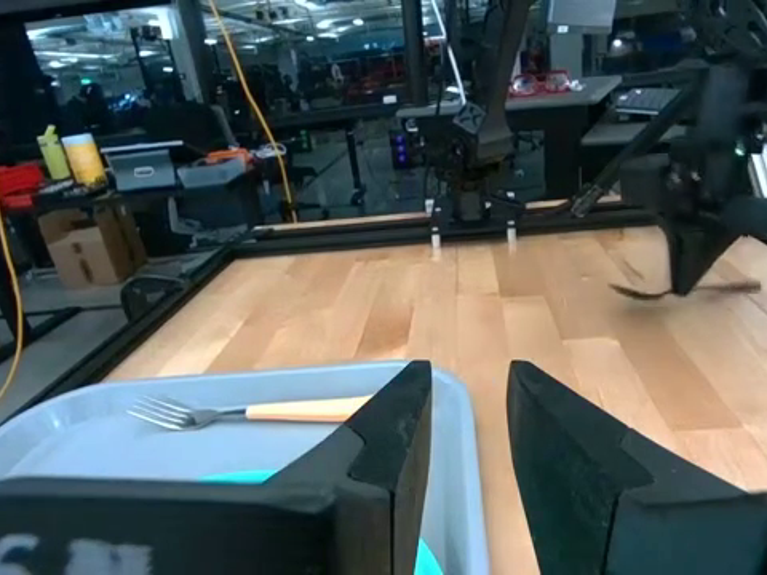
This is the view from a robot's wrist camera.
[request] Relative to my gripper, is the tray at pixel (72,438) on the left or the right? Use a full sentence.
[reply] Measured against the claw, the tray lies left.
[request] Is the tray beyond where the jaws end up after a 32 centimeters advance along their pointing direction? Yes or no?
[reply] no
[request] Tell me how far into the scene the fork at pixel (162,409) sits, measured from the camera. Use a full sentence.
[reply] In this image, the depth of the fork at pixel (162,409) is roughly 43.9 centimeters.
[request] Which direction and how far sideways to align the fingertips with the fork at pixel (162,409)? Use a full sentence.
[reply] The side offset from the fingertips to the fork at pixel (162,409) works out to 23.1 centimeters left.
[request] Using the camera on my hand, how far up or down is the fork at pixel (162,409) from where I point? Use a full sentence.
[reply] To line the gripper up with the fork at pixel (162,409) in its own frame, it must move 18.9 centimeters down.
